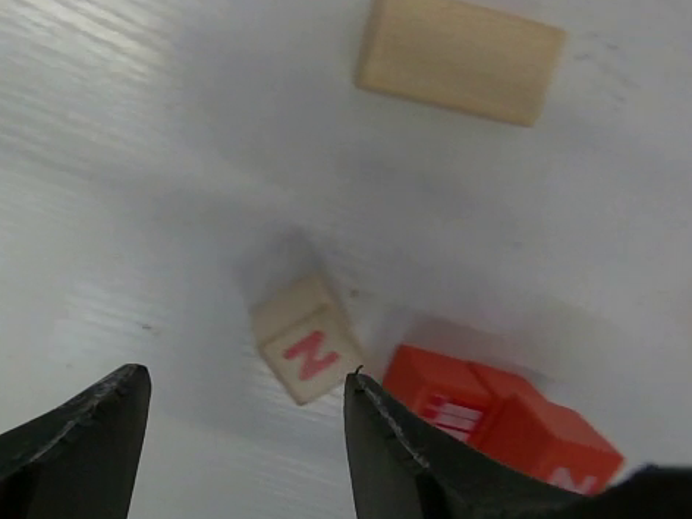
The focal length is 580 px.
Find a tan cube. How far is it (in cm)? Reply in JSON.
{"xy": [436, 49], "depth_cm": 17.2}
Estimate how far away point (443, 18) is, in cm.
16.9
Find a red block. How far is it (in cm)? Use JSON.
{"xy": [436, 384], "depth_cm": 20.5}
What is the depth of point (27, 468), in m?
0.081
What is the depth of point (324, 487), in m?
0.255
